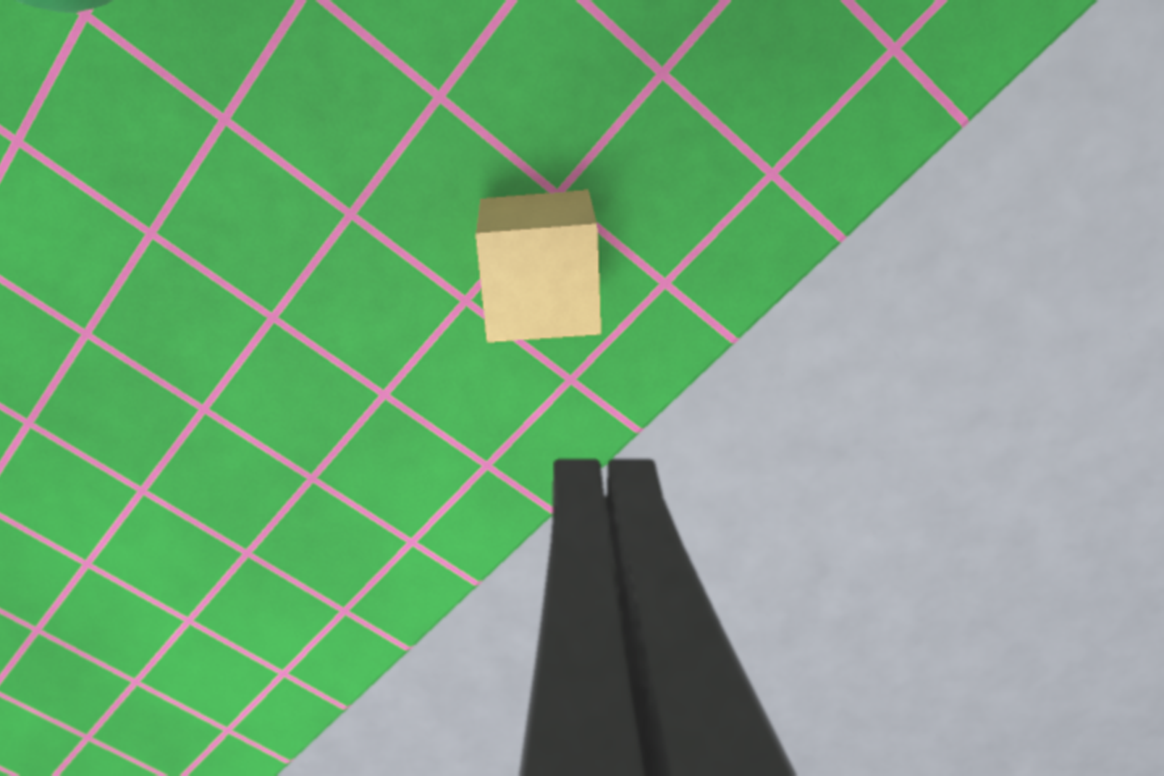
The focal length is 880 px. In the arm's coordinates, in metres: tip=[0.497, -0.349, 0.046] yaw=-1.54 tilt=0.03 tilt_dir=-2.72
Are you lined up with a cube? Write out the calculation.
Cube: at (539, 265)
Going straight down, the gripper lands at: (570, 287)
Gap right in the image ≈ -0.008 m
Gap up in the image ≈ 0.005 m
Image right, in the arm's axes = (cos(yaw), sin(yaw)) = (cos(-1.54), sin(-1.54)) = (0.031, -1.000)
Image up, in the arm's axes = (-sin(yaw), cos(yaw)) = (1.000, 0.031)
Move = gap right × image right + gap up × image up = -0.008 × (0.031, -1.000) + 0.005 × (1.000, 0.031) = (0.005, 0.008) m
Goal = tip + move = (0.497, -0.349) + (0.005, 0.008) = (0.502, -0.341) m
Length of the move = √(0.005² + 0.008²) = 0.009 m
Lined up (within 0.02 m)? 0.009 < 0.02, so yes
